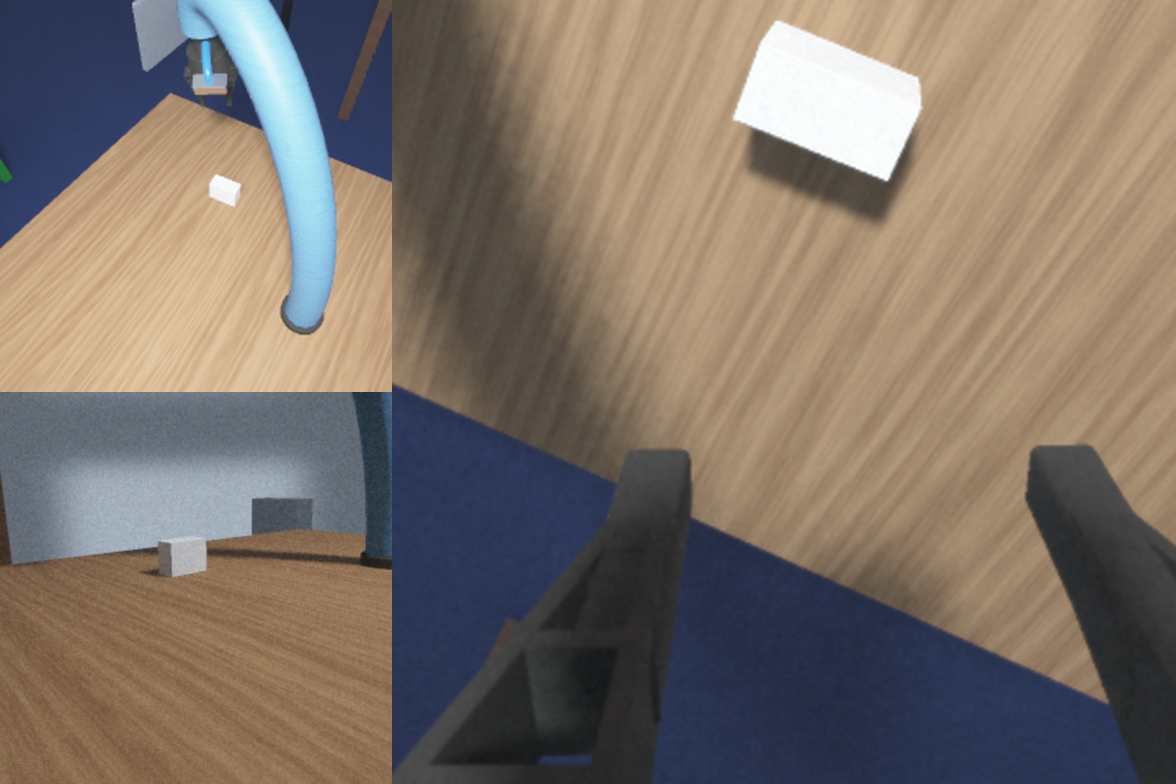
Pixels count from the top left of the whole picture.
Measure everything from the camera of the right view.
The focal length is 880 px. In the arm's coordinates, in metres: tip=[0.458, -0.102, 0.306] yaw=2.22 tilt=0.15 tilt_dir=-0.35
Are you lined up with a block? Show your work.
Block: pixel (829, 101)
Spot straight below the gripper: (885, 24)
Offset right in the image ≈ -0.022 m
Offset up in the image ≈ -0.022 m
Image right, in the arm's axes = (cos(yaw), sin(yaw)) = (cos(2.22), sin(2.22)) = (-0.605, 0.797)
Image up, in the arm's axes = (-sin(yaw), cos(yaw)) = (-0.797, -0.605)
Move = offset right · image right + offset up · image up = -0.022 · (-0.605, 0.797) + (-0.022) · (-0.797, -0.605) = (0.031, -0.004) m
Target = tip + move = (0.458, -0.102) + (0.031, -0.004) = (0.489, -0.106) m
Length of the move = √(0.031² + (-0.004)²) = 0.031 m
Lined up (within 0.02 m)? 0.031 ≥ 0.02, so no
